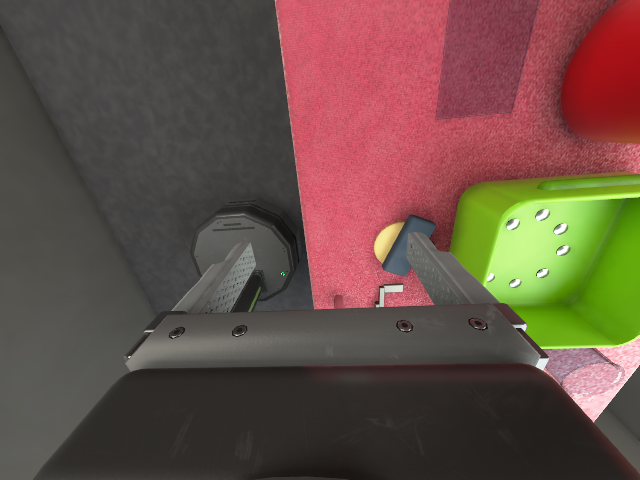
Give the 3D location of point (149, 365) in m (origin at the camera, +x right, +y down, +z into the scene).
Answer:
(-0.048, 0.035, 0.063)

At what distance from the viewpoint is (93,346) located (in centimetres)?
121.7

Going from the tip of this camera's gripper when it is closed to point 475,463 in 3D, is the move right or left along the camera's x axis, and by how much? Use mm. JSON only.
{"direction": "right", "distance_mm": 20}

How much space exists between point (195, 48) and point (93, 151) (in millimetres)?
751

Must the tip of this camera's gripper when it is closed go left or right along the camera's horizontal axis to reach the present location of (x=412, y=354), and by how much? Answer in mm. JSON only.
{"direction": "right", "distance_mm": 18}

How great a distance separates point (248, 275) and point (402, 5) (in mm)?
388

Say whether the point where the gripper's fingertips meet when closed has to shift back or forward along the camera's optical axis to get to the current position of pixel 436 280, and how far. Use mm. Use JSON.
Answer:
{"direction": "back", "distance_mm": 50}

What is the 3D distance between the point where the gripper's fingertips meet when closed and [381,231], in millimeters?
285

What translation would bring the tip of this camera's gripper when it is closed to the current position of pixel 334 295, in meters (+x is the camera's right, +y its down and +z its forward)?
(0.026, 0.117, 0.339)

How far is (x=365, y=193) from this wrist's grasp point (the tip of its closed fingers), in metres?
0.263

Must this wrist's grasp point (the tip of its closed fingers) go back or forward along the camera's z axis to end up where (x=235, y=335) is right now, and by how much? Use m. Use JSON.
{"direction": "back", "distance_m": 0.095}

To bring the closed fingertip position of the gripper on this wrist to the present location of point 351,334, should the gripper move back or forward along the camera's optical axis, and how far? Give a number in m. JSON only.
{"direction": "back", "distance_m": 0.098}

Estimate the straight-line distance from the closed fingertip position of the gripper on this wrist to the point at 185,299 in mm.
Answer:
92

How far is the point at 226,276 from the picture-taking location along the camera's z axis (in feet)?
0.411

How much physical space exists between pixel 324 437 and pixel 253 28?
127.2cm

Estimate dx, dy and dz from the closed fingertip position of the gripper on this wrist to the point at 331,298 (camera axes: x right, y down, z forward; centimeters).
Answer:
(2.0, 12.5, 34.3)

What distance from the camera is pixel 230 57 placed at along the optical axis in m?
0.954

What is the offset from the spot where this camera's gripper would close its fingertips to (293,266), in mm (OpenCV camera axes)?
(-135, 122, 933)

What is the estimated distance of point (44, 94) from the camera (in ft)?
3.427

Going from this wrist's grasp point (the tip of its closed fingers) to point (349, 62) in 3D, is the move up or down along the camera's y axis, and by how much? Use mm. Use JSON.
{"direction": "up", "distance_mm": 259}
